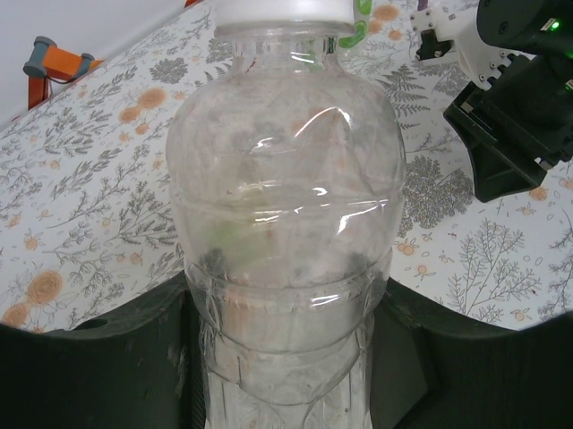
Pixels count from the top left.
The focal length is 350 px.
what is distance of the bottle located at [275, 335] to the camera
8.0cm
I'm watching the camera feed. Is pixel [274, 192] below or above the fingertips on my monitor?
above
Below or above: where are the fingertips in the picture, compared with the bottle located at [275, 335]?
above
